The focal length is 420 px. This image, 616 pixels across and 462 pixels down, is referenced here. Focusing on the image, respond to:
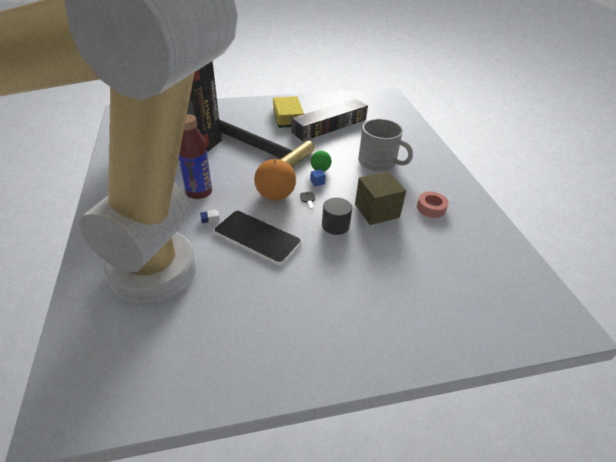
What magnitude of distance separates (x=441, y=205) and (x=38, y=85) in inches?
24.47

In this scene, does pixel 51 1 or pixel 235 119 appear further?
pixel 235 119

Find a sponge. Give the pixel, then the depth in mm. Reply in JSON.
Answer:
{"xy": [286, 110], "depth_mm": 981}

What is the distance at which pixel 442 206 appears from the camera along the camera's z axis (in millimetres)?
761

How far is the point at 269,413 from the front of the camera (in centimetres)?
49.4

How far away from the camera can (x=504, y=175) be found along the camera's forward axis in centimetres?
229.2

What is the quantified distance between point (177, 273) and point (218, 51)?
32.3cm

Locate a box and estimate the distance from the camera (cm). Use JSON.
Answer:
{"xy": [329, 119], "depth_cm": 95.2}

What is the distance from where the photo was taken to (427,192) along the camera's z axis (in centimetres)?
79.1

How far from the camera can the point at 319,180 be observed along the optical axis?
0.817 m

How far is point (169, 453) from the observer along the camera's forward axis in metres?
1.201

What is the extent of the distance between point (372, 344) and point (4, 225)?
6.348 ft

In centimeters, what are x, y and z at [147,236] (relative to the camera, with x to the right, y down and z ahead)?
(-20.1, 0.7, 52.9)

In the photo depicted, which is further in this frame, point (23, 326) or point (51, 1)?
point (23, 326)

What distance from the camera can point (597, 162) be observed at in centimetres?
243.1

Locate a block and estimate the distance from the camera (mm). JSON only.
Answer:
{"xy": [379, 197], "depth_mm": 708}

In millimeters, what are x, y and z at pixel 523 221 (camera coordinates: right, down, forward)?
(1031, -46, 2016)

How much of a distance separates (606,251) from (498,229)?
4.952 ft

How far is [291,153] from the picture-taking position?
2.813ft

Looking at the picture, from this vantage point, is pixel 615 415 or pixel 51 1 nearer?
pixel 51 1
